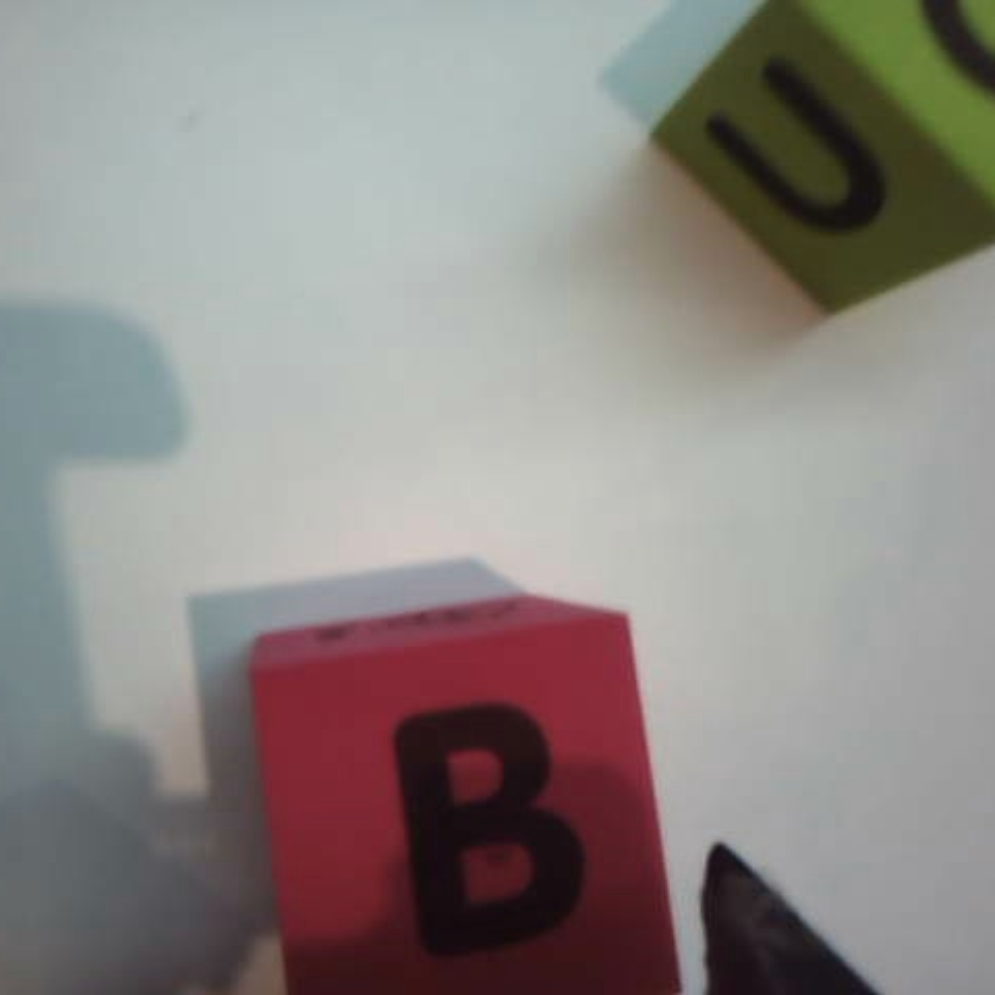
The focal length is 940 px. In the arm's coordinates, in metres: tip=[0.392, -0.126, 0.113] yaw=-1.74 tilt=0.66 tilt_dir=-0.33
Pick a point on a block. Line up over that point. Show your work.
Block: at (467, 840)
Spot straight below the gripper: (323, 829)
Error right in the image ≈ 0.019 m
Error up in the image ≈ -0.002 m
Image right, in the arm's axes = (cos(yaw), sin(yaw)) = (cos(-1.74), sin(-1.74)) = (-0.168, -0.986)
Image up, in the arm's axes = (-sin(yaw), cos(yaw)) = (0.986, -0.168)
Move = error right * image right + error up * image up = 0.019 * (-0.168, -0.986) + (-0.002) * (0.986, -0.168) = (-0.005, -0.018) m
Goal = tip + move = (0.392, -0.126) + (-0.005, -0.018) = (0.387, -0.144) m
Length of the move = sqrt((-0.005)^2 + (-0.018)^2) = 0.019 m
Lined up before moving (within 0.02 m)? 0.019 < 0.02, so yes
